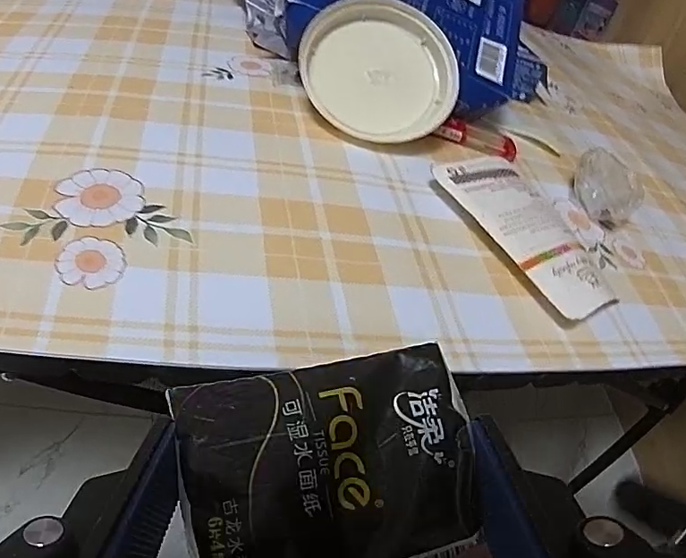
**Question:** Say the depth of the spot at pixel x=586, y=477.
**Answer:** 629mm

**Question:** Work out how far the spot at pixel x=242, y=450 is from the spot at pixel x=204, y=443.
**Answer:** 8mm

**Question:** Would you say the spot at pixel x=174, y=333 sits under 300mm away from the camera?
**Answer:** yes

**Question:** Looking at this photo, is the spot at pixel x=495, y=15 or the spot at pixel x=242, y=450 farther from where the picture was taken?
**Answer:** the spot at pixel x=495, y=15

